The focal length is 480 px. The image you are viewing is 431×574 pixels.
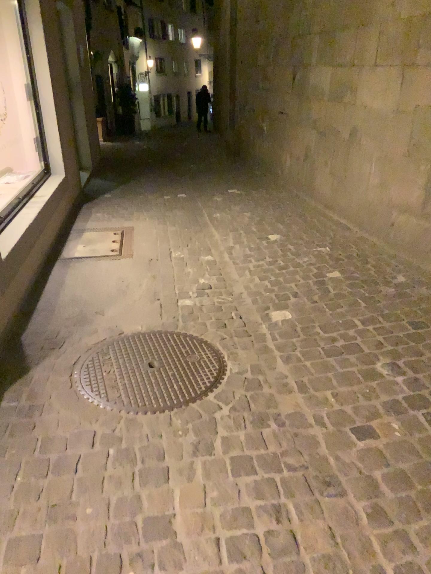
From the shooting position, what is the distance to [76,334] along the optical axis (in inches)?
103

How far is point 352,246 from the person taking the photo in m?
3.71

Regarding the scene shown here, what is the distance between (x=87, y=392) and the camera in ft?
7.00

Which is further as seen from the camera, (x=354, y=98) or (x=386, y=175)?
(x=354, y=98)

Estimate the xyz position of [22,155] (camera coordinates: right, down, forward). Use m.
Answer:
(-1.53, -1.01, 3.81)

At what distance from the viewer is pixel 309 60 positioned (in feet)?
16.2

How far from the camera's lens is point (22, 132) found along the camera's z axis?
3766 millimetres

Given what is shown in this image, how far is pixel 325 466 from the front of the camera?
68.0 inches

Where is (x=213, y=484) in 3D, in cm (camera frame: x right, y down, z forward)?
(0, 71, 166)

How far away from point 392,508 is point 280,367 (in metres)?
0.86

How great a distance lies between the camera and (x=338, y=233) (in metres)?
4.03

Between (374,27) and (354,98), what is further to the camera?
(354,98)

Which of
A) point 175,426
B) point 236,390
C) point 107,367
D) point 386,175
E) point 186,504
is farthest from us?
point 386,175

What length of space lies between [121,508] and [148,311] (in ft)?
4.63

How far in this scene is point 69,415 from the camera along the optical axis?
6.53 feet

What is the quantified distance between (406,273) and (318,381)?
1359 mm

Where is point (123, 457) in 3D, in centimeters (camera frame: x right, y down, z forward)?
(-34, 66, 178)

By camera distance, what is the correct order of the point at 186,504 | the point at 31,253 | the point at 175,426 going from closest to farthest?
the point at 186,504
the point at 175,426
the point at 31,253

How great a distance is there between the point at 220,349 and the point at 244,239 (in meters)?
1.71

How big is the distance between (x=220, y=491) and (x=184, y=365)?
0.78 metres

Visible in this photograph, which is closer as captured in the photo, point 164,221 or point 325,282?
point 325,282

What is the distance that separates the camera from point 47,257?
347cm

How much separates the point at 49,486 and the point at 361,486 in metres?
1.08
